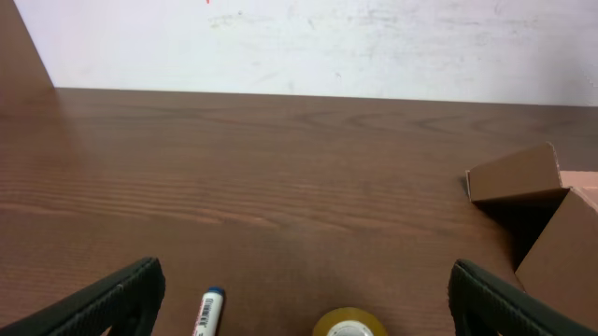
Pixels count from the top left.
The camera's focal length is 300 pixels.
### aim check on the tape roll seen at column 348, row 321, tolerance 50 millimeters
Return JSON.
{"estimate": false}

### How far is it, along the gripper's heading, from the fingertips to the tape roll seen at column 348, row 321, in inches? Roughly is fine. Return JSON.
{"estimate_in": 3}

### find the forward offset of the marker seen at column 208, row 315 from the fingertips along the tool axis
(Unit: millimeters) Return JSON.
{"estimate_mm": 79}

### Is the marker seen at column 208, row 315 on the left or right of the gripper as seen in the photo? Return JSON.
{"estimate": "left"}

